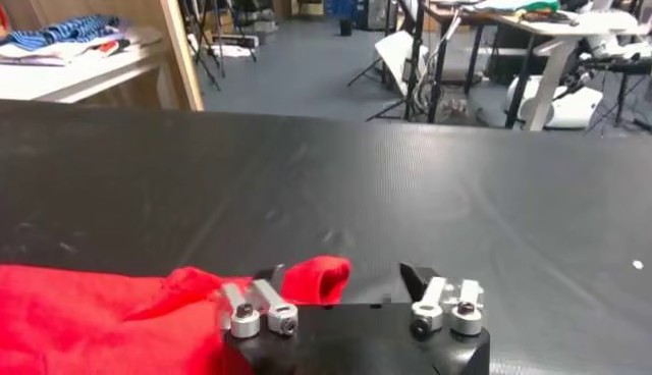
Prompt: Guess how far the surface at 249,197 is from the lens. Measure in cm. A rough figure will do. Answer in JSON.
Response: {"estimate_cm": 34}

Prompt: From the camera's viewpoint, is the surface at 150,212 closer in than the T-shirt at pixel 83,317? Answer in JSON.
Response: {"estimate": false}

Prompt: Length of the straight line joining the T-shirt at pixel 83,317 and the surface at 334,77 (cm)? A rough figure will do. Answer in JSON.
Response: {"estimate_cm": 343}

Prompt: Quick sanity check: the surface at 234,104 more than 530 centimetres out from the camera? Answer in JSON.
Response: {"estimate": false}

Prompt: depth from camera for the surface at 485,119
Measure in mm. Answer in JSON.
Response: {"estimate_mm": 2476}

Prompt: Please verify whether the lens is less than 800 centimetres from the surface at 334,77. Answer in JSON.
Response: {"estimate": true}

